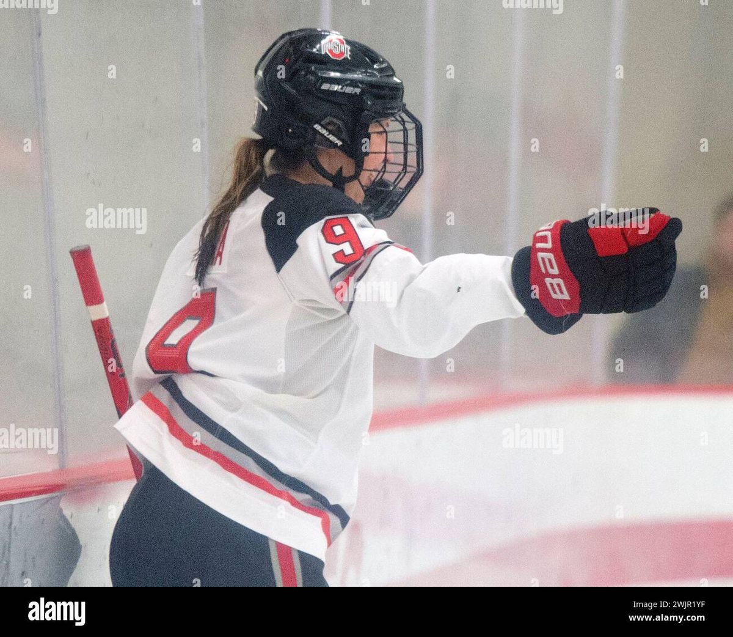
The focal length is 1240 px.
closer one? the black hockey helmet / the black and red hockey glove the black and red hockey glove
closer one? the red hockey stick / the white hockey jersey the white hockey jersey
What's the span of the black hockey helmet along its longest direction? approximately 0.31 m
Determine whether the black hockey helmet is narrower than 0.09 m. Write 1 for yes and 0 for no. 0
Compared to 0.042 m, is the red hockey stick wider? Write 1 for yes and 0 for no. 0
Estimate the camera's range to the hockey player. approximately 1.81 m
